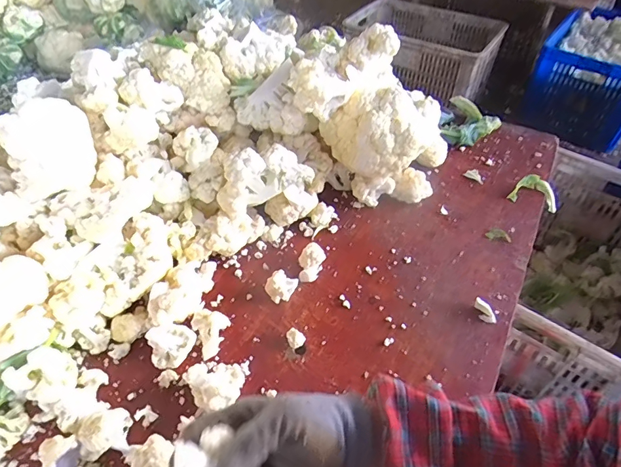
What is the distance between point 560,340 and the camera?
67.9cm

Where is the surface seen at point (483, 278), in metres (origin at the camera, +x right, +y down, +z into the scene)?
(0.257, 0.067, 0.632)

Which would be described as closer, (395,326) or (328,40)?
(395,326)

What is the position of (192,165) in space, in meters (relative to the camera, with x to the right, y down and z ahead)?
(-0.169, -0.097, 0.610)

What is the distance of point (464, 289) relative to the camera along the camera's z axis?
62.0 centimetres

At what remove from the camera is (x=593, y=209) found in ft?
3.444

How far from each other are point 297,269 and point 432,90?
107.8cm

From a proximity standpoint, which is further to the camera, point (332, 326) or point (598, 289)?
point (598, 289)

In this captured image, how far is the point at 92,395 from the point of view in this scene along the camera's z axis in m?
0.491

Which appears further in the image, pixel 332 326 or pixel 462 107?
pixel 462 107

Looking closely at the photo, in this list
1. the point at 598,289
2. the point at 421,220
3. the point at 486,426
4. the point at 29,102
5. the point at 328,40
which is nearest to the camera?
the point at 486,426

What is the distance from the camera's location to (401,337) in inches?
22.25

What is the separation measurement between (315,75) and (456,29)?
1.089m

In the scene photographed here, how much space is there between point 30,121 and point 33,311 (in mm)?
216

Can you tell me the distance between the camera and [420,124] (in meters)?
0.655

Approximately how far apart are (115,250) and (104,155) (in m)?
0.135

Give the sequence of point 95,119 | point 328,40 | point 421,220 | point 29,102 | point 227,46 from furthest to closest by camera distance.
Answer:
point 328,40 > point 421,220 > point 227,46 > point 95,119 > point 29,102

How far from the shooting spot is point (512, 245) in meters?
0.672

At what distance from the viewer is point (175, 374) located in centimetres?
51.5

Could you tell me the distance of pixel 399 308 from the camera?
594mm

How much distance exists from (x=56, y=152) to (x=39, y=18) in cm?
157.3

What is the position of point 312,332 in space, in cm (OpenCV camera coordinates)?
(0.2, 13.2, 56.7)

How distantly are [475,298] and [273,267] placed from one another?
29.3 cm
